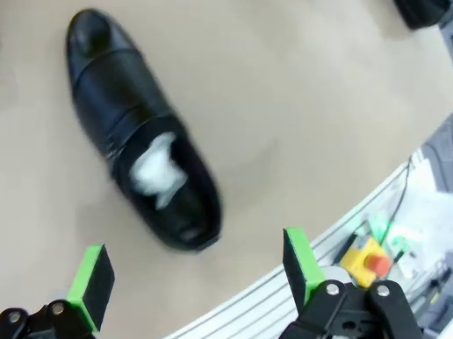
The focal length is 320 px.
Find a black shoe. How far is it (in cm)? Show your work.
Pixel: (124, 111)
Edge pixels: (102, 153), (173, 112)
Size in the image = √((173 − 102)² + (153 − 112)²) = 82 px
Actual size ≈ 7.5 cm
Distance = focal length × actual size / size in the image = 320 × 7.5 / 82 = 29.3 cm
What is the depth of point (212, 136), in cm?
36.6
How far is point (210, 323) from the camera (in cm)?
50.2
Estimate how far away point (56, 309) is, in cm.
9.1
